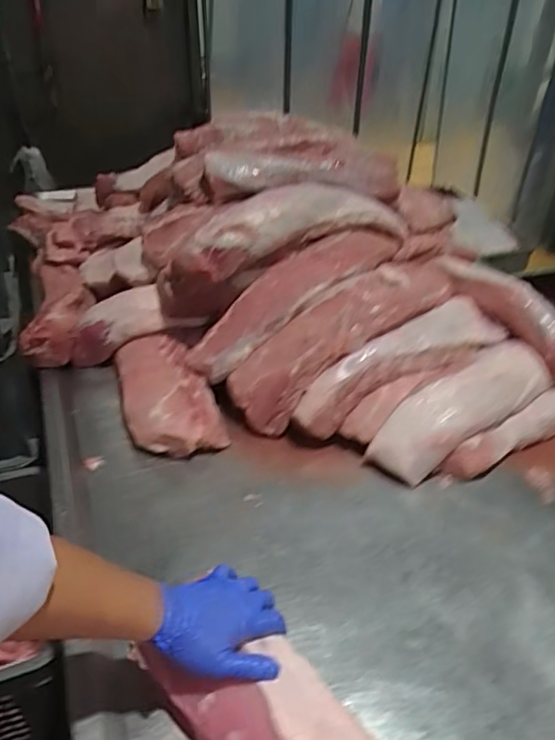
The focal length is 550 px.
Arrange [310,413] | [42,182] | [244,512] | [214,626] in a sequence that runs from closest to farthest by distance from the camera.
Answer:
[214,626] < [244,512] < [310,413] < [42,182]

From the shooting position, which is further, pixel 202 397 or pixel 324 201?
pixel 324 201

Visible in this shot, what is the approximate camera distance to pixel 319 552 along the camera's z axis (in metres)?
0.72

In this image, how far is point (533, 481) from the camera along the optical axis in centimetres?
84.4

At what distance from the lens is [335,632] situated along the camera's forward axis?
0.63 m

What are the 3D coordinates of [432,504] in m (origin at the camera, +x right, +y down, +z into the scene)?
(0.228, 0.197, 0.803)

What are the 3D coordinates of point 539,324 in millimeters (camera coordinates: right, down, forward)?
(458, -79, 956)

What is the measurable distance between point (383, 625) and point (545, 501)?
1.120 ft

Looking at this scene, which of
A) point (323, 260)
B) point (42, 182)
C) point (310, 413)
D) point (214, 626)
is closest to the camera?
point (214, 626)

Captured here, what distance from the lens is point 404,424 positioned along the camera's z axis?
83.1 cm

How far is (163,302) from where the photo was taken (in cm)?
102.4

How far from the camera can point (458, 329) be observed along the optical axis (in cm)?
96.0

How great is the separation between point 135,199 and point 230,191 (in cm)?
36.1

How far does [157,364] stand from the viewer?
948mm

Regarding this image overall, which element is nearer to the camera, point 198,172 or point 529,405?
point 529,405

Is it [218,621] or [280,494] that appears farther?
[280,494]

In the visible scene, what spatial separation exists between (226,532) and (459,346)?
19.74 inches

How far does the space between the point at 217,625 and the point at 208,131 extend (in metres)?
1.01

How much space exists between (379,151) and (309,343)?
484mm

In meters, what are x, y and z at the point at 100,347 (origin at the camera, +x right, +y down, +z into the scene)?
(-0.323, -0.041, 1.000)

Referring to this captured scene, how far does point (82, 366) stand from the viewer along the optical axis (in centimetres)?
100.8

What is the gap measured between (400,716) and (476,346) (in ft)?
1.95

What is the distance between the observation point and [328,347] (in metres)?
0.89
